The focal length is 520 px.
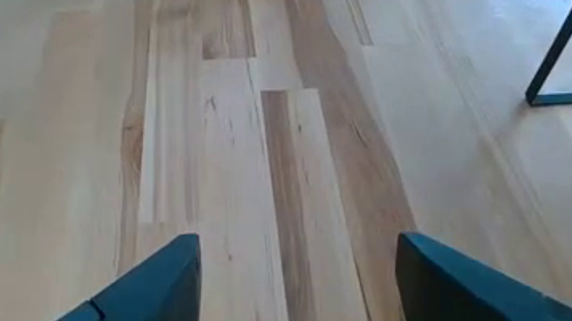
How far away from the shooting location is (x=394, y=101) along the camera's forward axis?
408 mm

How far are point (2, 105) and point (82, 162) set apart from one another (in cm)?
9.1

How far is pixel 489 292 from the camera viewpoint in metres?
0.079

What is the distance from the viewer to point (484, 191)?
0.358 metres

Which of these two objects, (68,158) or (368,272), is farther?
(68,158)

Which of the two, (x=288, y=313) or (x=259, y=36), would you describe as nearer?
(x=288, y=313)

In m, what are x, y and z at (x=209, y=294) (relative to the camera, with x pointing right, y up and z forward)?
(-0.045, -0.078, 0.301)

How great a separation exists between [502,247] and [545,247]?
28 millimetres

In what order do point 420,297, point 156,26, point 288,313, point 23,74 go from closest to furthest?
point 420,297
point 288,313
point 23,74
point 156,26

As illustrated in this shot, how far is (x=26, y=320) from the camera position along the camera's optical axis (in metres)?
0.284

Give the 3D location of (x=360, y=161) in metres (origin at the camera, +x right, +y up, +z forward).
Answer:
(0.052, -0.001, 0.369)

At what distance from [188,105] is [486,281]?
33.4 cm

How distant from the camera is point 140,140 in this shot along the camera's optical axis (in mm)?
370

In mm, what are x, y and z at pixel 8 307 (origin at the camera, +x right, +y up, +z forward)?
(-159, -84, 288)

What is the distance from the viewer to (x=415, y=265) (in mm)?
96

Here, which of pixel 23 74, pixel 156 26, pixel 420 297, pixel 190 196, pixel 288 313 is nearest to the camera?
pixel 420 297

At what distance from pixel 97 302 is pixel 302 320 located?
23.7 centimetres

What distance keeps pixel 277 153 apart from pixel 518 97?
19.9cm

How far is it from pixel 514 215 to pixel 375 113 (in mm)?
121

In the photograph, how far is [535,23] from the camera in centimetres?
47.9

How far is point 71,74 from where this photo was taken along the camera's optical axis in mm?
409

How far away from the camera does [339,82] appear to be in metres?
0.418

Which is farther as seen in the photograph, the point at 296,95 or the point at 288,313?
the point at 296,95
